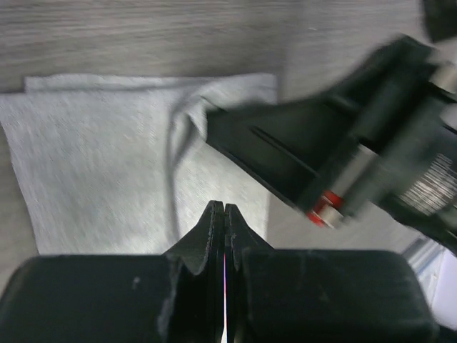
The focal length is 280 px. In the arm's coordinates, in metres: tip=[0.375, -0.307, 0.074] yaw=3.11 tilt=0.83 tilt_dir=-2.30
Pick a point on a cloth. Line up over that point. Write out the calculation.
Cloth: pixel (118, 174)
Spot straight below the gripper: (176, 180)
Gap right in the picture ≈ -0.037 m
Gap up in the picture ≈ 0.010 m
Picture right, in the arm's axes = (cos(yaw), sin(yaw)) = (cos(3.11), sin(3.11)) = (-1.000, 0.032)
Picture up, in the arm's axes = (-sin(yaw), cos(yaw)) = (-0.032, -1.000)
Move = gap right · picture right + gap up · picture up = -0.037 · (-1.000, 0.032) + 0.010 · (-0.032, -1.000) = (0.037, -0.011) m
Target = tip + move = (0.375, -0.307) + (0.037, -0.011) = (0.412, -0.318) m
Distance to move = √(0.037² + (-0.011)²) = 0.039 m
Lined up already (within 0.02 m)? 0.039 ≥ 0.02, so no
